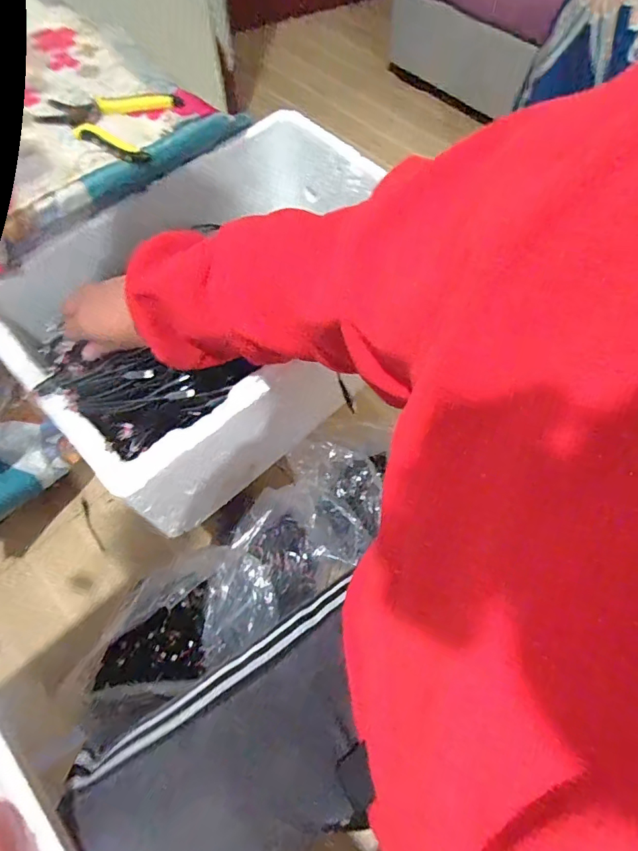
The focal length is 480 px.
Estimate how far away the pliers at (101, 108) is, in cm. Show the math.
Edge pixels: (48, 104), (184, 104)
Real size across the view ≈ 16.3 cm
Size in the image = 184 - 48 = 136 px
Depth = focal length * real size / size in the image = 480 * 16.3 / 136 = 57.5 cm
